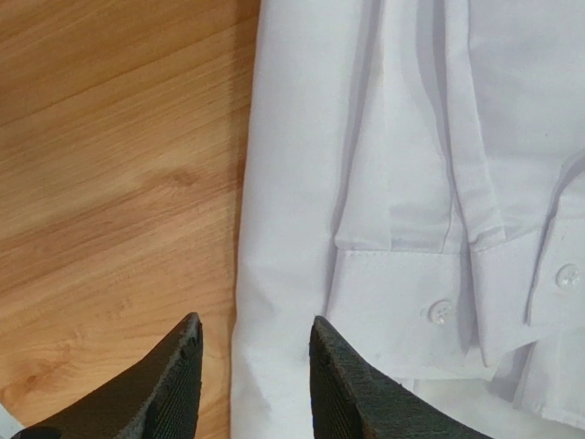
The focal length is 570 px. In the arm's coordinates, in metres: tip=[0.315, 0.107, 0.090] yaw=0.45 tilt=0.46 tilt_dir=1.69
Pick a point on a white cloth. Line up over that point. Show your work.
White cloth: pixel (529, 186)
Spot straight below the gripper: (222, 218)
Gap right in the image ≈ 0.137 m
Gap up in the image ≈ 0.005 m
Image right, in the arm's axes = (cos(yaw), sin(yaw)) = (cos(0.45), sin(0.45)) = (0.900, 0.435)
Image up, in the arm's axes = (-sin(yaw), cos(yaw)) = (-0.435, 0.900)
Move = gap right · image right + gap up · image up = 0.137 · (0.900, 0.435) + 0.005 · (-0.435, 0.900) = (0.121, 0.064) m
Target = tip + move = (0.315, 0.107) + (0.121, 0.064) = (0.436, 0.171) m
Distance to move = √(0.121² + 0.064²) = 0.137 m
Already lined up (within 0.02 m)? 0.137 ≥ 0.02, so no
